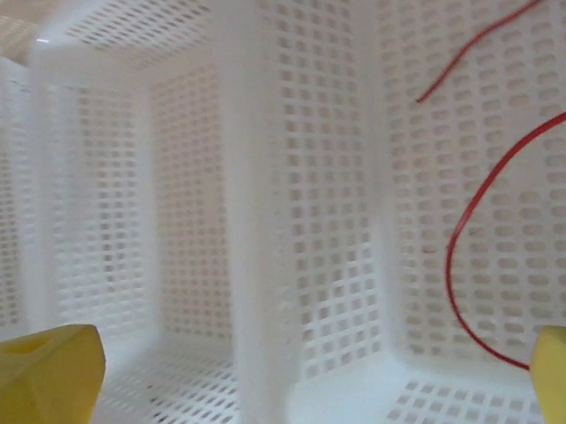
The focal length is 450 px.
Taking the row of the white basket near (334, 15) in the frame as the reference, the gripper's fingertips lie below it.
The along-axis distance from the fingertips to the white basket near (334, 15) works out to 0.230 meters.
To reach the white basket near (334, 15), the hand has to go right.
